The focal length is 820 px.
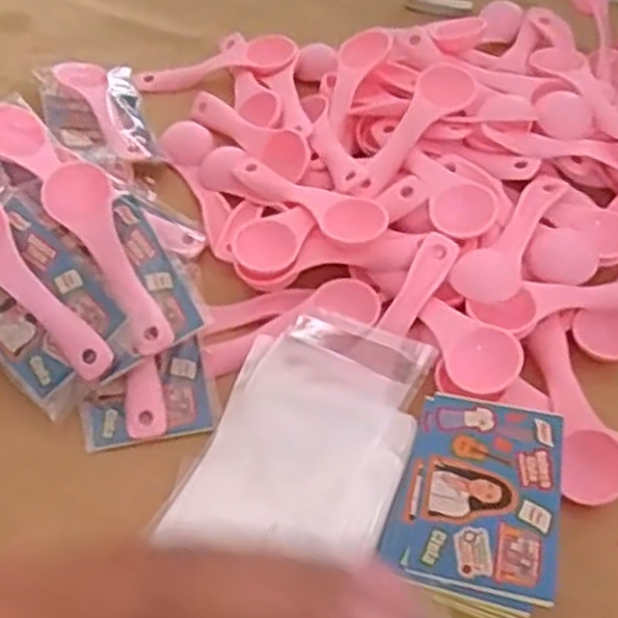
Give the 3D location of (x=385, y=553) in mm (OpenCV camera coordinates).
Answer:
(33, 103, 344)

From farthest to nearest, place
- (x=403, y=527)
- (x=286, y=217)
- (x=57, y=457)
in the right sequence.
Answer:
(x=286, y=217) > (x=57, y=457) > (x=403, y=527)

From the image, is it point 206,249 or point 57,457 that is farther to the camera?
point 206,249

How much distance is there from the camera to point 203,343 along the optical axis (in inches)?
17.03

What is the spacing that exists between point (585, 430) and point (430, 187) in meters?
0.160

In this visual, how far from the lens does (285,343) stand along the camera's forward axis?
0.412 metres

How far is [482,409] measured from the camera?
386 mm

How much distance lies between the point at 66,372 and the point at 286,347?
112 millimetres

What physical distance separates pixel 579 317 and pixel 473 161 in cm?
11.6

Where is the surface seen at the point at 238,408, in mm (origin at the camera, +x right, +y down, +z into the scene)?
(-34, 48, 393)

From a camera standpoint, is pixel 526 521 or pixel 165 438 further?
pixel 165 438

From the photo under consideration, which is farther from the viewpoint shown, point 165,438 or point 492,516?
point 165,438

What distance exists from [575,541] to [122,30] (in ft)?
1.586

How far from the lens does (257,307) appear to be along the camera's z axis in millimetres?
442

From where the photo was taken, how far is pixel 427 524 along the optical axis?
1.152 ft

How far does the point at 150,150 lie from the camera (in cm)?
52.0

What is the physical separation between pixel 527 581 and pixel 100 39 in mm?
486

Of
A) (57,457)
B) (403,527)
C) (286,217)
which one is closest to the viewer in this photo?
(403,527)

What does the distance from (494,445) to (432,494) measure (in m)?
0.039

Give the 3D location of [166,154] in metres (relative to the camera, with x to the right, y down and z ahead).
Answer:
(-0.090, -0.098, 0.519)

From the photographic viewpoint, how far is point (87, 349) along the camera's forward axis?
40.5 centimetres

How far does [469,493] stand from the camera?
36.0 cm

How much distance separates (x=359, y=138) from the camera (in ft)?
1.730
